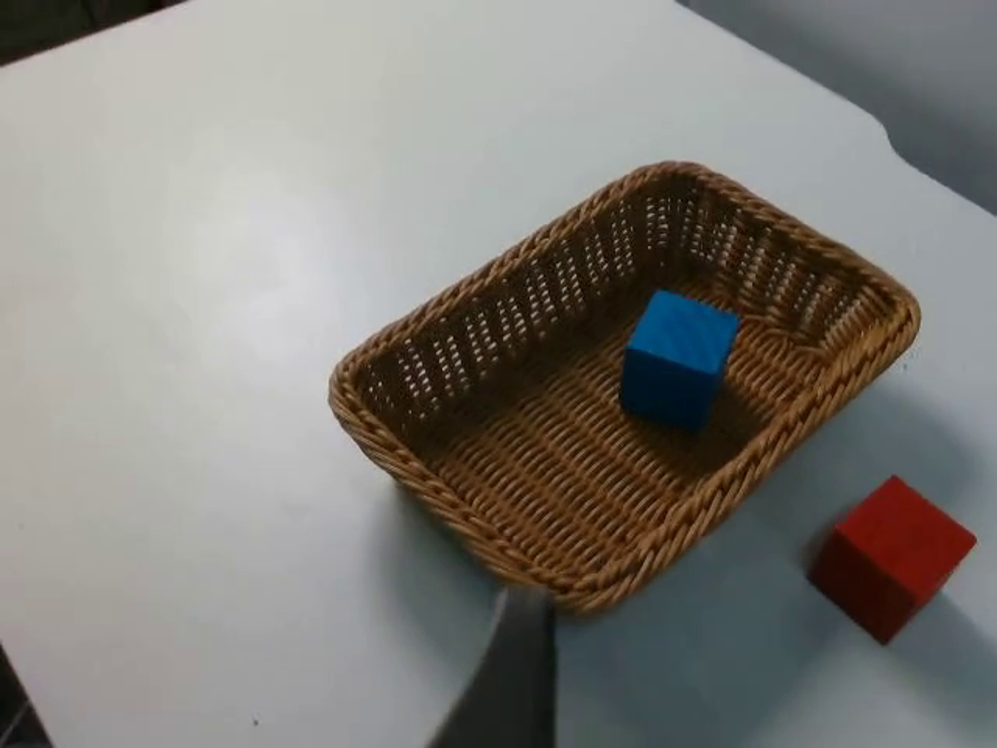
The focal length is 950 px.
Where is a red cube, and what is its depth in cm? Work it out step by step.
Position in the image: (884, 561)
Opposite edges: (842, 609), (932, 505)
Size in the image = √((932 − 842)² + (609 − 505)²) = 138 px
Physical size ≈ 6.7 cm
Depth = focal length × physical size / size in the image = 950 × 6.7 / 138 = 46.1 cm
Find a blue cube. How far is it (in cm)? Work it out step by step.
Position in the image: (679, 343)
Opposite edges: (655, 419), (695, 301)
Size in the image = √((695 − 655)² + (419 − 301)²) = 125 px
Physical size ≈ 7.0 cm
Depth = focal length × physical size / size in the image = 950 × 7.0 / 125 = 53.2 cm
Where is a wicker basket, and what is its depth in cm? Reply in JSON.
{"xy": [483, 398], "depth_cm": 55.3}
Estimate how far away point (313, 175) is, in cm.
69.7
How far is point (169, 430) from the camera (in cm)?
54.7
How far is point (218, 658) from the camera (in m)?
0.46
